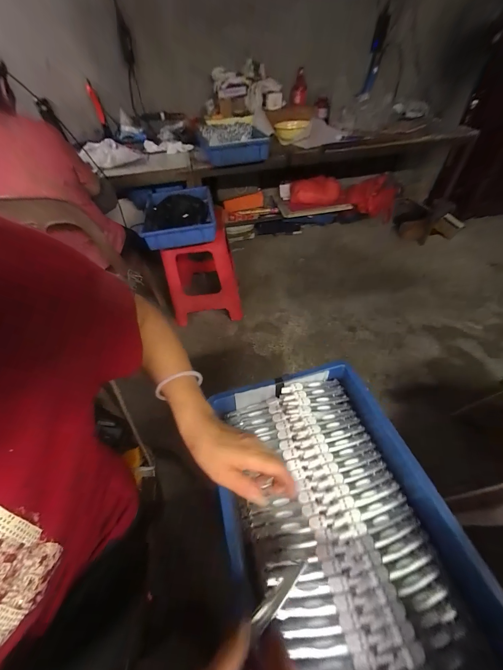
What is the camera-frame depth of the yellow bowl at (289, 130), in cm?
132.6
